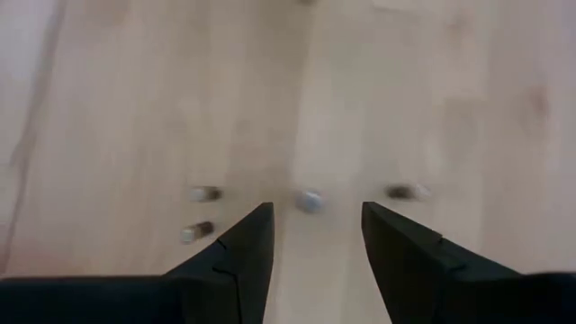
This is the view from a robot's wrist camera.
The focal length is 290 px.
Need depth of the spot at pixel <471, 125> from the camera. Answer: ~212 mm
What is the direct line distance between the spot at pixel <169, 29> and the spot at pixel <513, 40>? Answer: ~258 mm
How far is the spot at pixel <513, 40> from where the picture was taken? Answer: ~219 mm
distance from camera to the spot at pixel <526, 53>? Answer: ~219 mm
In the actual world, the spot at pixel <526, 53> is how far from the spot at pixel <174, 73>? Answer: ~264 mm
Give an estimate of the distance between the spot at pixel <471, 125> and the spot at pixel <139, 43>. Answer: ~249 mm
Tell me how far into the scene the spot at pixel <174, 73> sits, measured from the camera. Answer: ~210 mm
